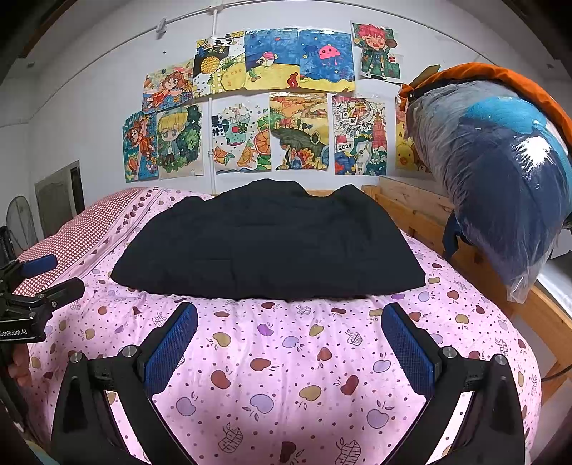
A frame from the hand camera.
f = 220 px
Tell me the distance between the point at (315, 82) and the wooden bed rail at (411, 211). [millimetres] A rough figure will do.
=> ~675mm
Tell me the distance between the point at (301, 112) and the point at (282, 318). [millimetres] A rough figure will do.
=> ~871mm
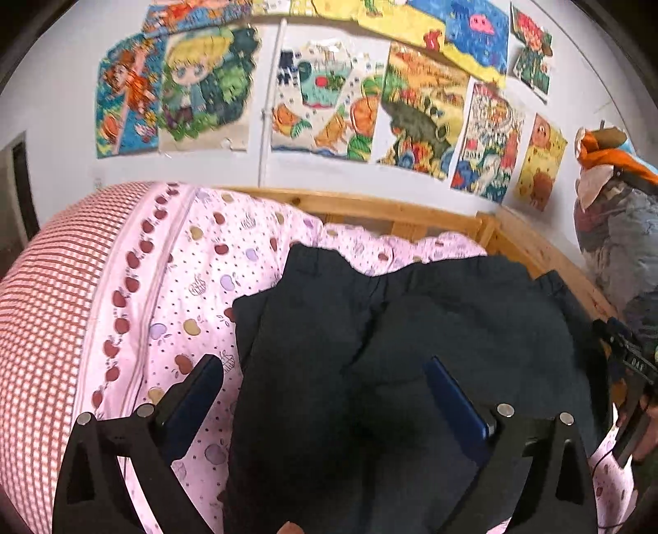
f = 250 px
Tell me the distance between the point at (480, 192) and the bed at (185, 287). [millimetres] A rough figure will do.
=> ~875mm
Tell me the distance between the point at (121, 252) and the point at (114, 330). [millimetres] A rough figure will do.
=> ~88mm
